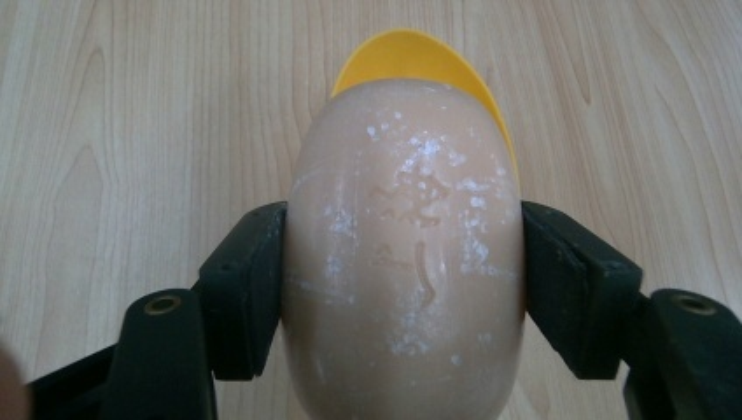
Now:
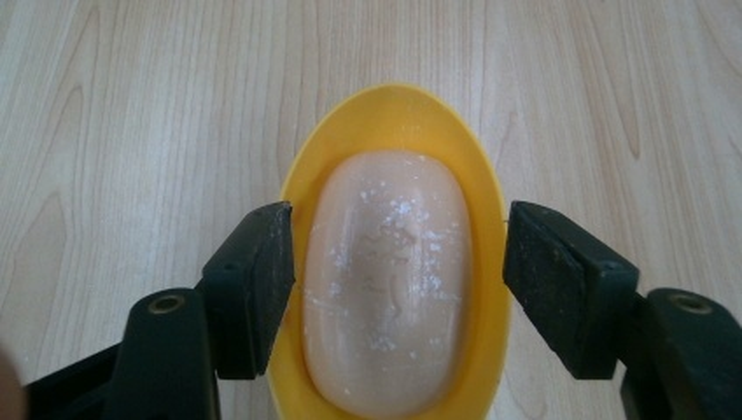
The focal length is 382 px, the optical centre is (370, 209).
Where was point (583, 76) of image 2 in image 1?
[543, 39]
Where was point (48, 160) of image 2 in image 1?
[76, 116]
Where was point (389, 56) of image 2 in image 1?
[384, 23]
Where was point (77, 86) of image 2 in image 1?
[97, 49]
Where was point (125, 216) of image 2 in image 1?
[157, 163]
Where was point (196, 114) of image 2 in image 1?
[216, 73]
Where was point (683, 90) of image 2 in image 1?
[620, 50]
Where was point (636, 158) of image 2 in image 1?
[588, 103]
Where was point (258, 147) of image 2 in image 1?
[275, 101]
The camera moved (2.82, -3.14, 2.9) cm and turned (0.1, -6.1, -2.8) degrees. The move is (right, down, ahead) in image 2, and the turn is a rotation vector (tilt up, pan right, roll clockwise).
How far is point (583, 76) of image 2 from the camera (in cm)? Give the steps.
Same point in image 1: (543, 39)
Lens distortion: small
Corrected for the turn = (543, 39) rotated by (-0.1, 6.1, 2.8) degrees = (603, 40)
Parallax in y = 40 − 76 = -36 px
Pixels from centre = 40 − 209 = -169 px
Depth = (focal length × move down − pixels from centre × move ahead) ÷ parallax = (382 × (-3.14) − (-169) × 2.9) ÷ (-36) = (-1199.48 − (-490.1)) ÷ (-36) = -709.38 ÷ (-36) = 19.7 cm
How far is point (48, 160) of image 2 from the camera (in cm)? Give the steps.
Same point in image 1: (76, 116)
Lens distortion: small
Corrected for the turn = (76, 116) rotated by (-0.1, 6.1, 2.8) degrees = (141, 111)
Parallax in x = 141 − 48 = 93 px
Pixels from centre = 141 − 370 = -229 px
Depth = (focal length × move right − pixels from centre × move ahead) ÷ parallax = (382 × 2.82 − (-229) × 2.9) ÷ 93 = (1077.24 − (-664.1)) ÷ 93 = 1741.34 ÷ 93 = 18.7 cm
